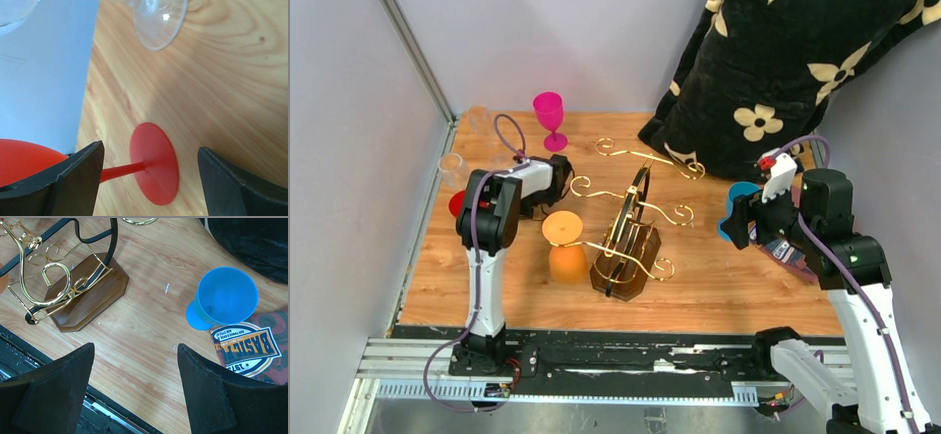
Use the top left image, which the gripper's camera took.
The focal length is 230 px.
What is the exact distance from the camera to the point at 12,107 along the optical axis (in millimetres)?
372

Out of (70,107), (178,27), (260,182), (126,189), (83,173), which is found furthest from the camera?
(70,107)

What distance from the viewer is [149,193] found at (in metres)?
0.212

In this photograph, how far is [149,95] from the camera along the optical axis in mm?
198

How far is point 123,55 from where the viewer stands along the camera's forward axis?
0.230 m

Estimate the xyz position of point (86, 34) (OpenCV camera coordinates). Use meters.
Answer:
(-0.086, -0.109, 0.349)

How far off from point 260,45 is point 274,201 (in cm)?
7.8

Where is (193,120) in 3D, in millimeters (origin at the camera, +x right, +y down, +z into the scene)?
(33, 9, 154)

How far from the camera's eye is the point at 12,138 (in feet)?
1.351

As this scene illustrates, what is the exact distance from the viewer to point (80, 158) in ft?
0.380

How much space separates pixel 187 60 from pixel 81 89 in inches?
11.53

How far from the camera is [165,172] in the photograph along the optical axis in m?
0.185

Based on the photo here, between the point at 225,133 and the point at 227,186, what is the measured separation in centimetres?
4.4

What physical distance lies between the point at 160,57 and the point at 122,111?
0.085 m

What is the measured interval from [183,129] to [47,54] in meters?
0.263

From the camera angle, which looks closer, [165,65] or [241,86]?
[241,86]

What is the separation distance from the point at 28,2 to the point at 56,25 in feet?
0.688

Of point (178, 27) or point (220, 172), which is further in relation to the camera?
point (178, 27)

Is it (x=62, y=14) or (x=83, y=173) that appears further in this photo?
(x=62, y=14)

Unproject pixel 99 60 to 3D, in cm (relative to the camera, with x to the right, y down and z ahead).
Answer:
(-5.4, -5.7, 28.3)

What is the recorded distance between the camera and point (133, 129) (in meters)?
0.228

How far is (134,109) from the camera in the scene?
0.222m

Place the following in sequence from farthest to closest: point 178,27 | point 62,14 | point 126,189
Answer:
point 62,14 → point 126,189 → point 178,27
